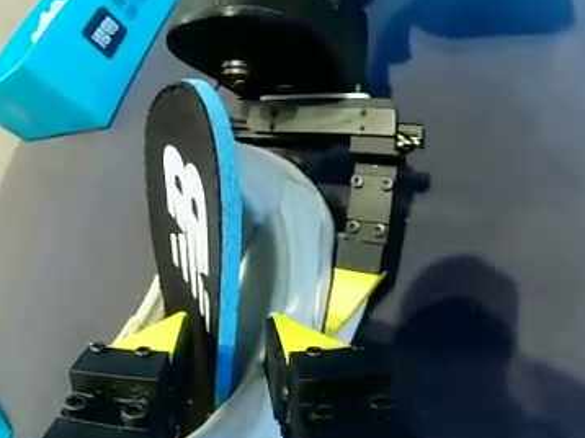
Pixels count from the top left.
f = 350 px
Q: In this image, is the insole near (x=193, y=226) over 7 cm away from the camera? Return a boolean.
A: true
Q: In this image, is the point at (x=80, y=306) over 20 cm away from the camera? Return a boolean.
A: true
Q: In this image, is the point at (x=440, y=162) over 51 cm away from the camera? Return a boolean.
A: false
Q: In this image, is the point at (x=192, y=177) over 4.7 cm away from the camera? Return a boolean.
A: true
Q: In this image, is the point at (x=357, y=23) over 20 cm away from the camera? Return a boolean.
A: false
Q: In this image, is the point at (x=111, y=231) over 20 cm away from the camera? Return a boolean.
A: true
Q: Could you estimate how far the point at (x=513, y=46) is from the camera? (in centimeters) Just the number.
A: 20.8
